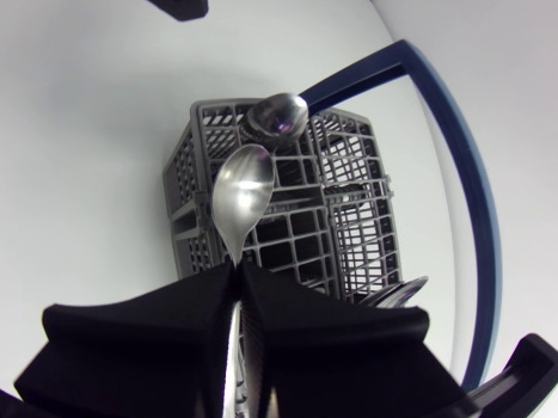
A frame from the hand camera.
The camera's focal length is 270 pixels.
Compute the depth of the spot at pixel (435,173) in camera coordinates. Roughly is fine.
=> about 53 cm
Nearer to camera: the spot at pixel (163,281), or the spot at pixel (202,130)?
=> the spot at pixel (202,130)
Is the spot at pixel (13,122) nearer to the camera than the spot at pixel (188,83), or the other way round?
=> the spot at pixel (13,122)
In this picture, how far from the camera is the spot at pixel (17,141)? Roughly is fine.
=> about 15 cm
What's the z-distance of the spot at pixel (49,177) from the camera? Roughly is fine.
=> about 17 cm
